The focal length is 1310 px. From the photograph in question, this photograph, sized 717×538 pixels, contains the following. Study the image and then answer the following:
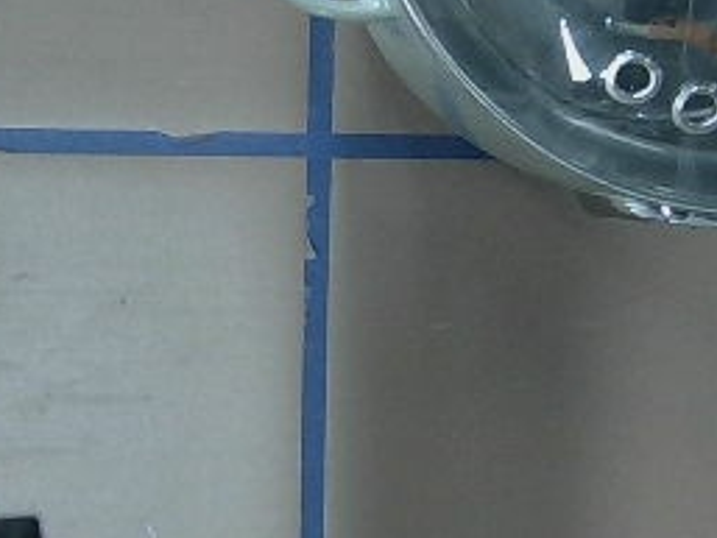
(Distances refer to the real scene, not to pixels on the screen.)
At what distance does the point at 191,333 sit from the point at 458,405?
11.4 cm

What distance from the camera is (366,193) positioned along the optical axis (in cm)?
52.6

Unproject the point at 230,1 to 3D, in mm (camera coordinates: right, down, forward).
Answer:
(-50, -105, 510)

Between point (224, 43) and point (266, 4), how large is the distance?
23 millimetres

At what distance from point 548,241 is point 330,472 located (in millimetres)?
131

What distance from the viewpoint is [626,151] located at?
39.1 centimetres

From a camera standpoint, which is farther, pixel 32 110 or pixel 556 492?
pixel 556 492

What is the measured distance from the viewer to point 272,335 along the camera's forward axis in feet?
1.751

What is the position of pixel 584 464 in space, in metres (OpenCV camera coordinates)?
(0.094, 0.082, 0.550)

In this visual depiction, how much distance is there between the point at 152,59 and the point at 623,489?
10.37 inches

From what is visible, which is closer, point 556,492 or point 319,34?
point 319,34

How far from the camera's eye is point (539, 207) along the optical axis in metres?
0.530

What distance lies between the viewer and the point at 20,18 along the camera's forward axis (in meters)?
0.506

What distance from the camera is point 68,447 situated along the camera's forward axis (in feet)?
1.762

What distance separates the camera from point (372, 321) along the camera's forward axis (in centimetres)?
53.5

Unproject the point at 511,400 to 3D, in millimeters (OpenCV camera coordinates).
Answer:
(63, 54, 544)

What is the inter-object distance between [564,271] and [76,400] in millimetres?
206

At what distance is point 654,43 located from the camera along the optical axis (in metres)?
0.464

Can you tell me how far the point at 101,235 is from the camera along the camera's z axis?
52.3 centimetres

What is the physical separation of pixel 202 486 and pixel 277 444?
0.118ft
